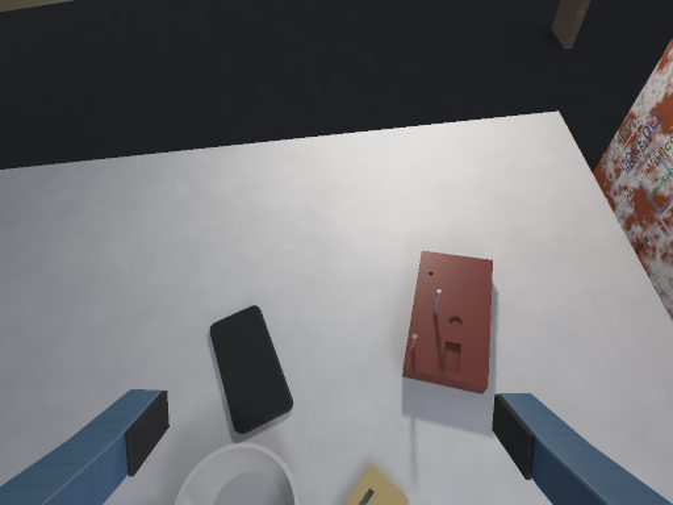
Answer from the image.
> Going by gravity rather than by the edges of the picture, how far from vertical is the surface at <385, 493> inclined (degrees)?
90°
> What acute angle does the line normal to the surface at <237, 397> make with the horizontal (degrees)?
90°
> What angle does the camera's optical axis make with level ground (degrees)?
55°
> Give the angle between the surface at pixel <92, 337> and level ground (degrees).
0°
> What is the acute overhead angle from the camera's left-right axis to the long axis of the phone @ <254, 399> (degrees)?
66°
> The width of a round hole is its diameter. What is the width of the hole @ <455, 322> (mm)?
15 mm
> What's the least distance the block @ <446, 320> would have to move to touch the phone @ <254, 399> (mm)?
134 mm
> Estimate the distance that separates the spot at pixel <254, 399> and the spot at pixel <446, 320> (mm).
249 mm
